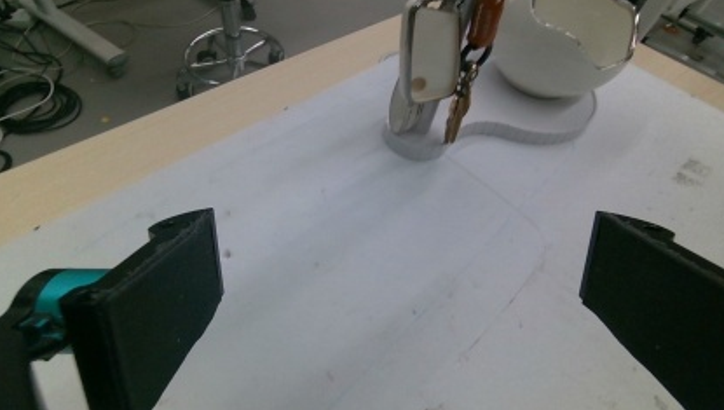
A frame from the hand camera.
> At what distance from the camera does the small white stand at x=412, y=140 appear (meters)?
0.314
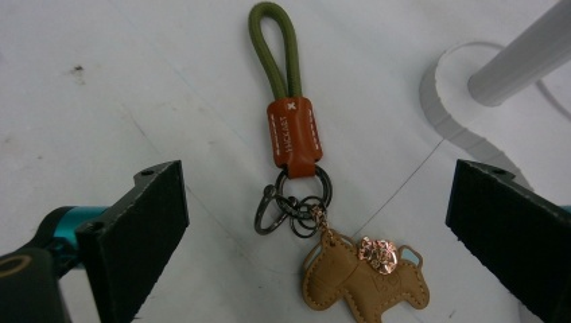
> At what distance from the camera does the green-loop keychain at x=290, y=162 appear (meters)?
0.137
